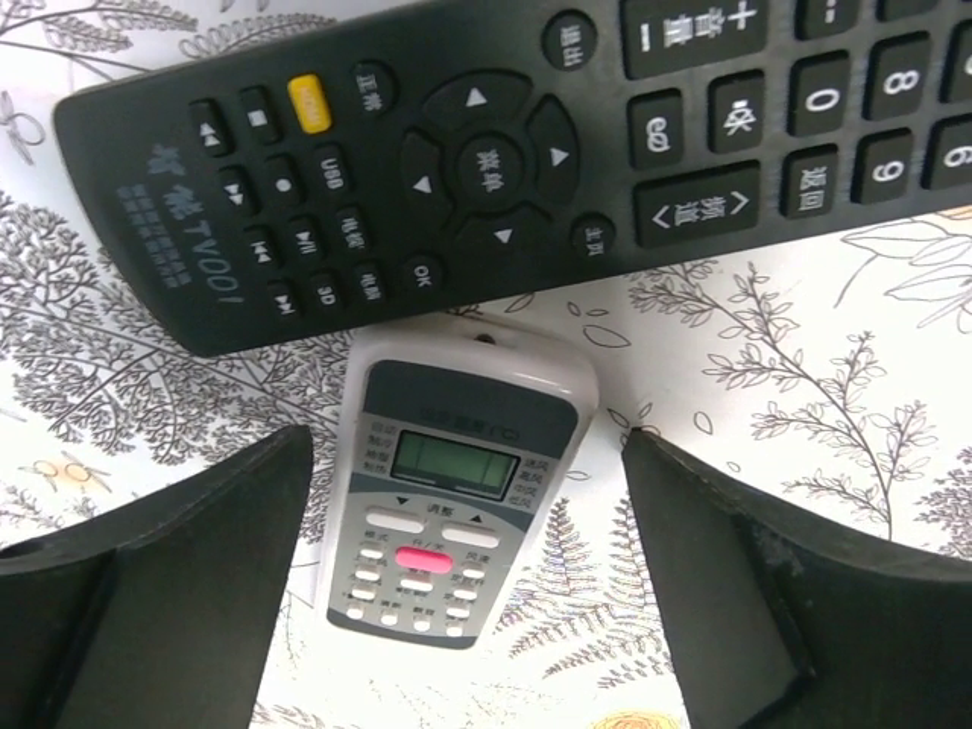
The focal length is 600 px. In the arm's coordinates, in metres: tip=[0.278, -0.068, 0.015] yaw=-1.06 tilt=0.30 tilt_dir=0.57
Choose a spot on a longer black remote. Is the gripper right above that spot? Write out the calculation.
Longer black remote: pixel (501, 152)
Where the gripper would land: (468, 441)
Offset right in the picture ≈ 0.006 m
Offset up in the picture ≈ 0.076 m
Picture right, in the arm's axes = (cos(yaw), sin(yaw)) = (cos(-1.06), sin(-1.06)) = (0.489, -0.872)
Picture up, in the arm's axes = (-sin(yaw), cos(yaw)) = (0.872, 0.489)
Move = offset right · picture right + offset up · picture up = 0.006 · (0.489, -0.872) + 0.076 · (0.872, 0.489) = (0.069, 0.032) m
Target = tip + move = (0.278, -0.068) + (0.069, 0.032) = (0.347, -0.036) m
Length of the move = √(0.069² + 0.032²) = 0.076 m
Lined up (within 0.02 m)? 0.076 ≥ 0.02, so no
